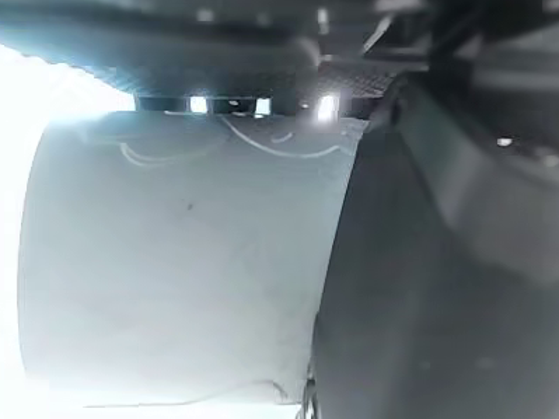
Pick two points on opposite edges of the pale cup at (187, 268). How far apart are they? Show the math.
Physical span ≈ 5.6 cm
Endpoints: (183, 402), (193, 113)
Apparent span = sqrt((193 - 183)^2 + (402 - 113)^2) = 289 px
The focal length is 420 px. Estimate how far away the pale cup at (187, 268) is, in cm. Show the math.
Depth = focal length * physical span / apparent span = 420 * 5.6 / 289 = 8.1 cm
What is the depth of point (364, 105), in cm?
9.1
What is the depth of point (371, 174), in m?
0.062
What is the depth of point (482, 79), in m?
0.047
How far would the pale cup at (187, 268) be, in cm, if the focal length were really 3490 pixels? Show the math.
Depth = focal length * physical span / apparent span = 3490 * 5.6 / 289 = 67.6 cm
